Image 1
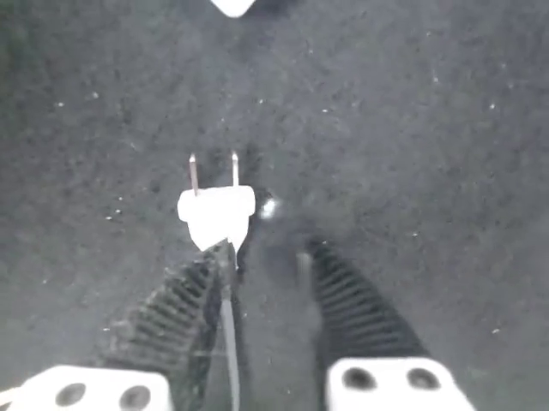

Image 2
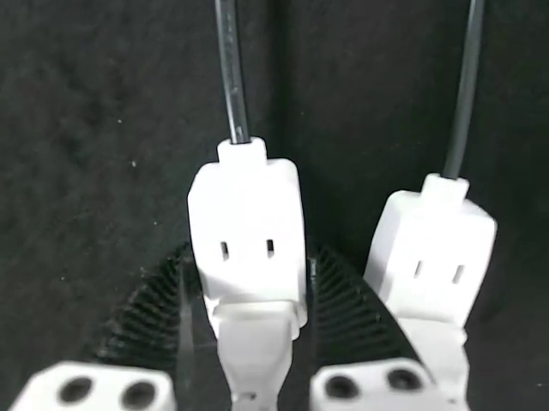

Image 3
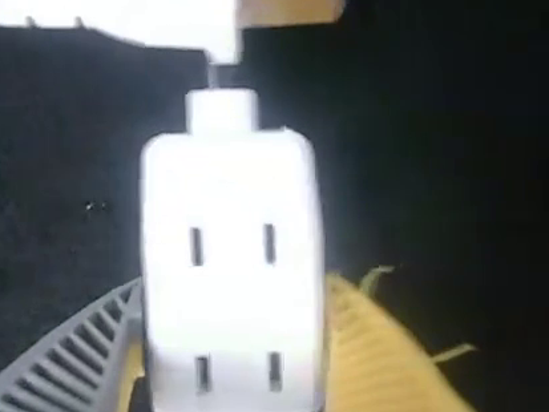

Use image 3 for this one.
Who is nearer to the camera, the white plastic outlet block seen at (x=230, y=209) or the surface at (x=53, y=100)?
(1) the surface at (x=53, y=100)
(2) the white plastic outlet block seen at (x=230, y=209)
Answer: 2
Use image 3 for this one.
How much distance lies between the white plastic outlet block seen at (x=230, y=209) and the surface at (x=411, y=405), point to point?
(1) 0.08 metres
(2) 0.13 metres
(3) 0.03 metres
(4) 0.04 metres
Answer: 4
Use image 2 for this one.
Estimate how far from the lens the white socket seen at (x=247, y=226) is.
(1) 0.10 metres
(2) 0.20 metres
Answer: 1
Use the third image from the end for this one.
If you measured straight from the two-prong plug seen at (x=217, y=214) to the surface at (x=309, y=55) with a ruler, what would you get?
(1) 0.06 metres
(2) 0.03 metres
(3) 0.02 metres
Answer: 1
